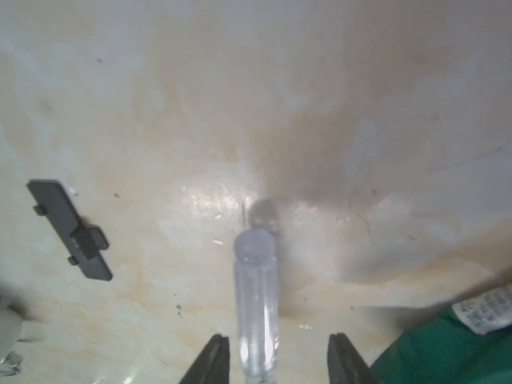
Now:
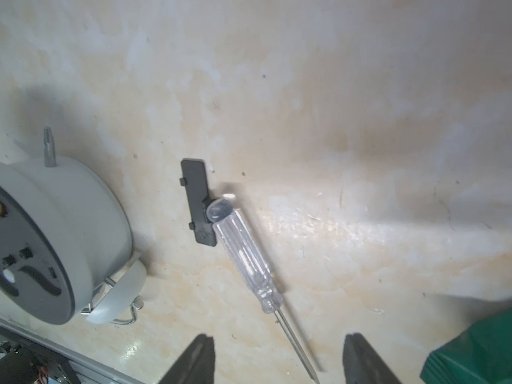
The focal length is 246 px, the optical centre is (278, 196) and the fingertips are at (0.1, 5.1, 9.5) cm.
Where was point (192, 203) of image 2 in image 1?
[63, 235]
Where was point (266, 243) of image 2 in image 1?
[170, 272]
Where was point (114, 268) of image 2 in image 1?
out of view
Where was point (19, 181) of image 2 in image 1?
out of view
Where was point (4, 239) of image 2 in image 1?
out of view
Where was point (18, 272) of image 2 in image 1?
out of view
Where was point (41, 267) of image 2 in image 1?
out of view
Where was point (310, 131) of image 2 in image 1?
[185, 137]
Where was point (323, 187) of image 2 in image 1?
[219, 206]
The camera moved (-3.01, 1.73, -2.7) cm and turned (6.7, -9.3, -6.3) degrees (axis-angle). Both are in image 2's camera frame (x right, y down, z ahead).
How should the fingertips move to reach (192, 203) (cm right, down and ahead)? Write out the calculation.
Same point in image 1: (63, 235)
Lens distortion: small
With the camera's turn undone = (63, 235) rotated by (-6.7, 9.3, 6.3) degrees = (118, 239)
Shift in x = 118 − 192 = -74 px
Pixels from centre = 118 − 278 = -160 px
Depth = (focal length × move right − pixels from centre × move ahead) / shift = (246 × (-3.01) − (-160) × (-2.7)) / (-74) = (-740.46 − 432) / (-74) = -1172.46 / (-74) = 15.8 cm
Right of the camera = (x − centre x) × depth / focal length = (192 − 278) × 15.8 / 246 = -5.5 cm
Down from the camera = (y − centre y) × depth / focal length = (203 − 196) × 15.8 / 246 = 0.4 cm
Offset = (right, down, depth) − fingertips = (-5.5, 0.4, 15.8) − (0.1, 5.1, 9.5) = (-5.6, -4.7, 6.3) cm
Between the fingers? no
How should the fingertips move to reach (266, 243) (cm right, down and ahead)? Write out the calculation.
Same point in image 1: (170, 272)
Lens distortion: small
With the camera's turn undone = (170, 272) rotated by (-6.7, 9.3, 6.3) degrees = (203, 289)
Shift in x = 203 − 266 = -63 px
Pixels from centre = 203 − 278 = -75 px
Depth = (focal length × move right − pixels from centre × move ahead) / shift = (246 × (-3.01) − (-75) × (-2.7)) / (-63) = (-740.46 − 202.5) / (-63) = -942.96 / (-63) = 15.0 cm
Right of the camera ≈ -0.8 cm
Down from the camera ≈ 2.7 cm
Offset = (right, down, depth) − fingertips = (-0.8, 2.7, 15.0) − (0.1, 5.1, 9.5) = (-0.9, -2.4, 5.5) cm
Between the fingers? no
